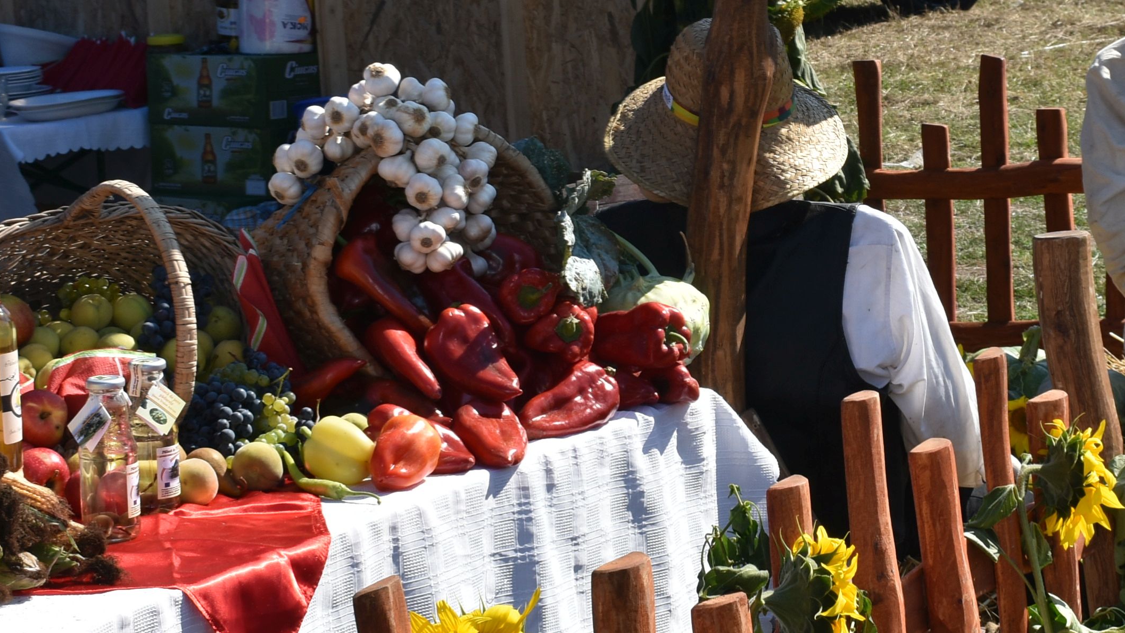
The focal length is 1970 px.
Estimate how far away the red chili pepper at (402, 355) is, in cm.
328.9
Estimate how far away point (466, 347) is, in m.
3.318
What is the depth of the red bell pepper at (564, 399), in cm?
344.1
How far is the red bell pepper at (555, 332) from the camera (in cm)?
348.4
